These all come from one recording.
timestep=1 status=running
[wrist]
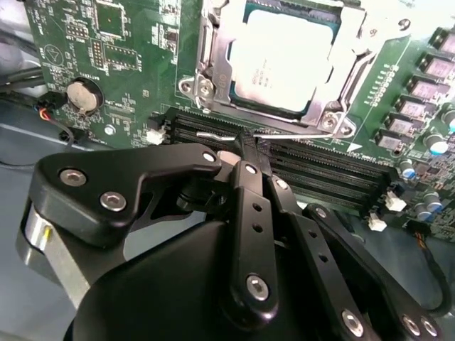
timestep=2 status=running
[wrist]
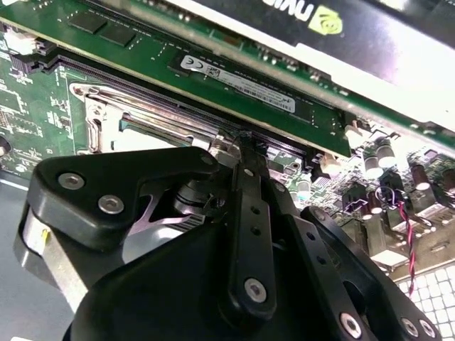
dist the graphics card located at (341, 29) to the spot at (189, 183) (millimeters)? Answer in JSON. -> {"value_mm": 77}
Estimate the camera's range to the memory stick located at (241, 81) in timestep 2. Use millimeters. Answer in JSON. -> {"value_mm": 112}
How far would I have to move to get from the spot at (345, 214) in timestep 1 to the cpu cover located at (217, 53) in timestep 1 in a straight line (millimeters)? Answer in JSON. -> {"value_mm": 136}
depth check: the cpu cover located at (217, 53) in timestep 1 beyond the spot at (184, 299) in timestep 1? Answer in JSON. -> {"value": true}
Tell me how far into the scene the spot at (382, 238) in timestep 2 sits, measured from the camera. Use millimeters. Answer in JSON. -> {"value_mm": 166}
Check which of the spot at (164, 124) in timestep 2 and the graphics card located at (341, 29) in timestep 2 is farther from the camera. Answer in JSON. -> {"value": "spot at (164, 124) in timestep 2"}
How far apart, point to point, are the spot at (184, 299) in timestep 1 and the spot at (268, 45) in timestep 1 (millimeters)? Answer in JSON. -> {"value_mm": 115}
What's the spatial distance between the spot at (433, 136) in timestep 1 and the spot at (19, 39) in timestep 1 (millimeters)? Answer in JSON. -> {"value_mm": 259}
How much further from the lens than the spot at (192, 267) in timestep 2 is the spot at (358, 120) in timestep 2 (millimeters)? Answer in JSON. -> {"value_mm": 57}
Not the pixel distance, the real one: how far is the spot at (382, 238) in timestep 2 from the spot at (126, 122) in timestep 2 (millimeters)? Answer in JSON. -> {"value_mm": 162}
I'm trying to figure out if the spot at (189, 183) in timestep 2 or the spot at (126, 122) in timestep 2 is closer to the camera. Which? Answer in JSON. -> {"value": "spot at (189, 183) in timestep 2"}
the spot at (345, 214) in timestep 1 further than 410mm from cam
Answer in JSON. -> {"value": false}
